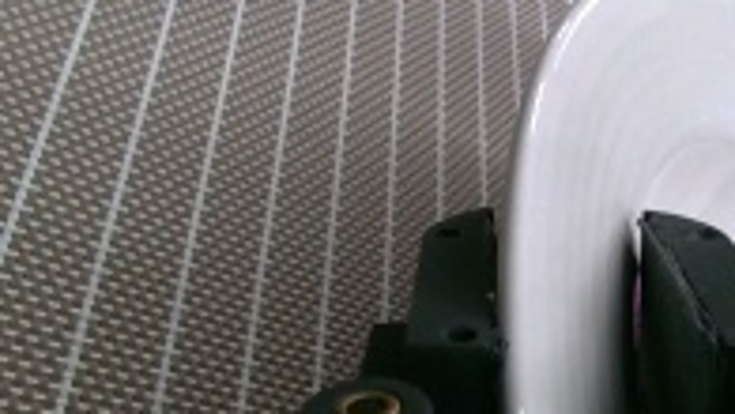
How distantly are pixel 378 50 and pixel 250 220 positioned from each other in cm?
6.1

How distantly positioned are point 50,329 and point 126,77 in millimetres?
48

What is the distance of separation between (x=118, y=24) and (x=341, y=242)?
0.181ft

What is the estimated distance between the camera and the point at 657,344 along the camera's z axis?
0.284ft

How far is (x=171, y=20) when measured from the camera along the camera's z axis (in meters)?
0.161

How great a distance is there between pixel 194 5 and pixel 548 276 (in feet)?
0.352

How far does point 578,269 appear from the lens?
3.51 inches

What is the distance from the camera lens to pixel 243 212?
0.491 feet

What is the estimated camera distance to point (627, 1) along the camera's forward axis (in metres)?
0.124

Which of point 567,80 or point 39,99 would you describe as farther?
point 39,99

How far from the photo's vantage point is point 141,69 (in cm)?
15.3

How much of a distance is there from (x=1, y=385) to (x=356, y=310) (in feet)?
0.195

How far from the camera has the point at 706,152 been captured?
0.501 feet

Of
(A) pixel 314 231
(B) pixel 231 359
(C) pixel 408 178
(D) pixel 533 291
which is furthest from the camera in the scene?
(C) pixel 408 178

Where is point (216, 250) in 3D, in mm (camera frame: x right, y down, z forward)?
(-24, 7, 143)

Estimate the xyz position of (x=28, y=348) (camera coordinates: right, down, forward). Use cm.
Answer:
(-4.6, 1.9, 12.0)

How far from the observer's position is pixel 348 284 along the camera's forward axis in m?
0.155

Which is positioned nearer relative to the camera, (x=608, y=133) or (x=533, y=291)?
(x=533, y=291)

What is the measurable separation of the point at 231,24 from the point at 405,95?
4.2cm

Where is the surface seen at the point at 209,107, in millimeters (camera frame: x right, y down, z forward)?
(-28, -18, 157)

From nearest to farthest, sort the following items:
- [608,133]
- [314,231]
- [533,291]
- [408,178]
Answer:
[533,291]
[608,133]
[314,231]
[408,178]

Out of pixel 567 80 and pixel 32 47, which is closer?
pixel 567 80

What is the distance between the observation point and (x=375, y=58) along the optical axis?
0.190m
